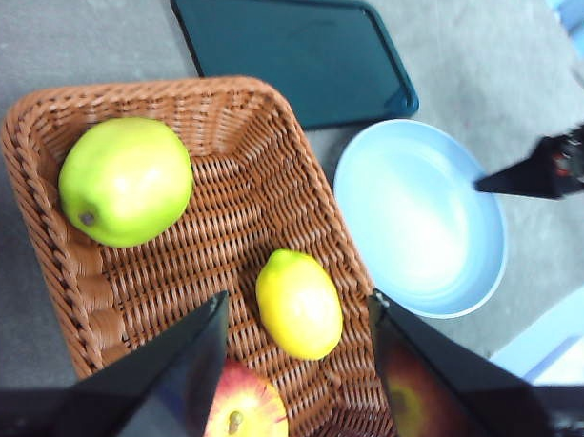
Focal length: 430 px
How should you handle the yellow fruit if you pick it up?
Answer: Grip it gently around its middle
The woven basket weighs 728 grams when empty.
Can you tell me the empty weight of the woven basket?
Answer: 728 grams
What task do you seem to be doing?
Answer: I seem to be picking fruit out of a basket or sorting it.
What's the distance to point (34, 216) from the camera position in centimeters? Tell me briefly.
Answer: 22.9 centimeters, roughly.
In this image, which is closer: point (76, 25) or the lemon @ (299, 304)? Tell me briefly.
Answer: The lemon @ (299, 304), by the look of it.
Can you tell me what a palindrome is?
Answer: A palindrome is a word or phrase that reads the same forwards and backwards.
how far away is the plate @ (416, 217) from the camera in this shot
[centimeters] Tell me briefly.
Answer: Roughly 46.1 centimeters.
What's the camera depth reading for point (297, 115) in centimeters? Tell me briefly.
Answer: Close to 42.7 centimeters.
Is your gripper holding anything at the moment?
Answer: No, it looks empty
